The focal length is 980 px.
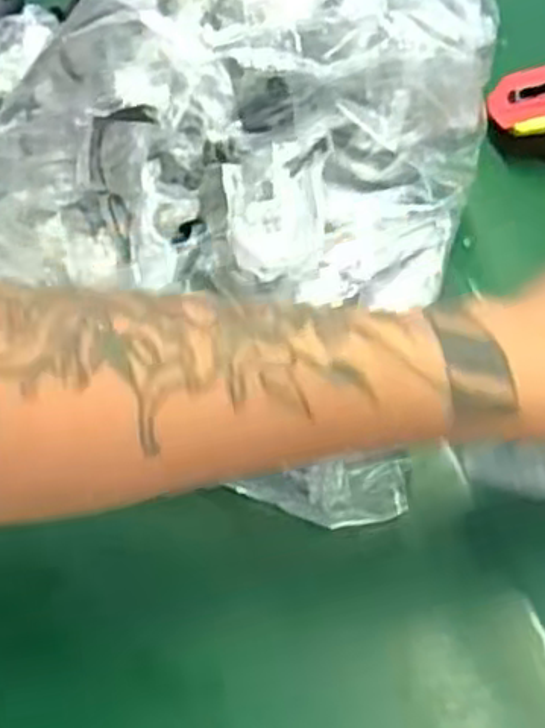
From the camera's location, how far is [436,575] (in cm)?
44.3

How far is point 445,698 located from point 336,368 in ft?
0.528

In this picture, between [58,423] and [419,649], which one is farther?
[419,649]

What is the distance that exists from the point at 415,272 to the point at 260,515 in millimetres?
134

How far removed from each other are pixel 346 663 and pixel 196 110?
0.264 meters

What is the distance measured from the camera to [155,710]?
0.419 meters

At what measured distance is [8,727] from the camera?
0.409m

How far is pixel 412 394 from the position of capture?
0.345 meters

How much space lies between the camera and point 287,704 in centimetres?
41.9

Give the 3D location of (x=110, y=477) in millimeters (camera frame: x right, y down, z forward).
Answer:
(-58, 40, 344)

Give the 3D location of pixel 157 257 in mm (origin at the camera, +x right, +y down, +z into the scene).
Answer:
(-54, -49, 449)

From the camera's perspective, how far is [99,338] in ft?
1.093

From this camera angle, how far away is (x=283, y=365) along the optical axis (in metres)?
0.345

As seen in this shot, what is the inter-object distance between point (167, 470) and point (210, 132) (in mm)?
207

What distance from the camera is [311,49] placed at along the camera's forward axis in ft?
1.496

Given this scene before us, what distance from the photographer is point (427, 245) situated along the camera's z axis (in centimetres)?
47.2

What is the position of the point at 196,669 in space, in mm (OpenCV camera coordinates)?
(-34, 130, 428)

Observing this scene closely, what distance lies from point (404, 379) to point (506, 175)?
266 mm

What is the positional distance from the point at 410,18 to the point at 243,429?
0.800ft
